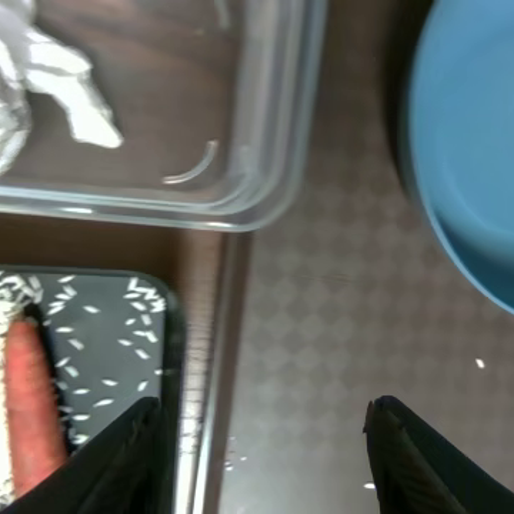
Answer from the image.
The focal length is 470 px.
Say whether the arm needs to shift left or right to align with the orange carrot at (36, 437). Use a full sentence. To line up with the orange carrot at (36, 437), the gripper must shift left.
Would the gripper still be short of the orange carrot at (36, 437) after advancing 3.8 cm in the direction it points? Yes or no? Yes.
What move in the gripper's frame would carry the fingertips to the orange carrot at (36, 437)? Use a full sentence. The fingertips will meet the orange carrot at (36, 437) after a gripper-frame move of 10.0 cm to the left, 9.0 cm down and 7.8 cm forward.
